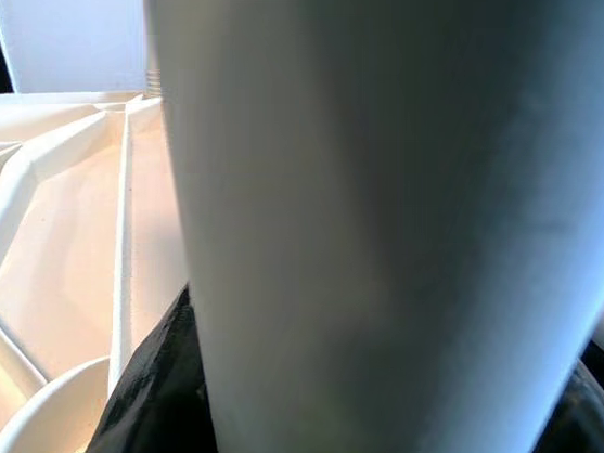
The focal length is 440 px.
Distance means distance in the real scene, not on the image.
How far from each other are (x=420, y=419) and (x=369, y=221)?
28mm

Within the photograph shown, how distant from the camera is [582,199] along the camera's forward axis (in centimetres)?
4.7

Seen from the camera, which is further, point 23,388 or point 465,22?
point 23,388

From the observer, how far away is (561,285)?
0.052 m

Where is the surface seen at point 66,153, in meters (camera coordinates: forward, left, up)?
(0.333, 0.181, 0.056)

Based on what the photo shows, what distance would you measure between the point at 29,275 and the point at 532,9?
23.8 cm

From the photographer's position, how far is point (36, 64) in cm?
56.7

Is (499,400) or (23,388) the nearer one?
(499,400)

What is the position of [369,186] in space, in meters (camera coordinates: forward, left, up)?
(0.045, -0.007, 0.004)

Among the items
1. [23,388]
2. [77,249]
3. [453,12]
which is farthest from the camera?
[77,249]

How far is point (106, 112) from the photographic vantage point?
39.2 cm

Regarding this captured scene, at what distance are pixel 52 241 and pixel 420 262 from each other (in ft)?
0.814

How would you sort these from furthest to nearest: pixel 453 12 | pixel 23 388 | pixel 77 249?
pixel 77 249
pixel 23 388
pixel 453 12

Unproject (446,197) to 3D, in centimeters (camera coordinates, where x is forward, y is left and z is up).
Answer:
(4.5, -1.5, 0.3)

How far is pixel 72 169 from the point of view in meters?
0.322

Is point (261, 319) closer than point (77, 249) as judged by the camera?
Yes

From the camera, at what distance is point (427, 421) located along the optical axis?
0.056 m

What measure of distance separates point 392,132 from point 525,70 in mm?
13

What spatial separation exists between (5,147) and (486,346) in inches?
15.05

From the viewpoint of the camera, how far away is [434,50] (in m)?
0.040

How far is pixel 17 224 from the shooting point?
257 millimetres

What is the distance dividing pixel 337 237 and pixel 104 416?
43 millimetres

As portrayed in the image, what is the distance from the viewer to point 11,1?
1.767 feet
